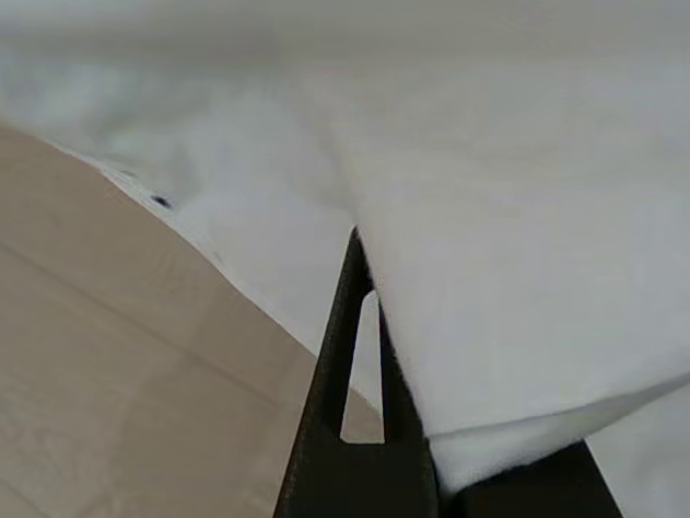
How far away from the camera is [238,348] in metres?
0.68

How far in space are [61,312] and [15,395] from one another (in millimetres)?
95

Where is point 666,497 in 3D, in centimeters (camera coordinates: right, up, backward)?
(12.1, -9.0, -26.7)

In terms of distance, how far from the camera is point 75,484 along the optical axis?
684mm

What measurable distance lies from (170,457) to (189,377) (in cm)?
7.5

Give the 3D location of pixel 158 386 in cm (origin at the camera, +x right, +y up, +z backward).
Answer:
(-18.0, -12.2, -68.9)

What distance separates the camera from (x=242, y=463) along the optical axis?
643 millimetres

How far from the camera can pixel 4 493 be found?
0.70 metres

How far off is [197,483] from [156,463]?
0.05 meters

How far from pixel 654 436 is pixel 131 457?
52.9 cm

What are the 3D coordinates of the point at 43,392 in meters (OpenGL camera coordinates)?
(-0.306, -0.136, -0.724)

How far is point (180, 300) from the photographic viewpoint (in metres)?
0.71

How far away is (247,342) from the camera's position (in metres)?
0.68

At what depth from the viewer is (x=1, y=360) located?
2.455 ft

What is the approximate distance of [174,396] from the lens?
681 mm

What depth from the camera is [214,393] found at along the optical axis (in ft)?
2.20
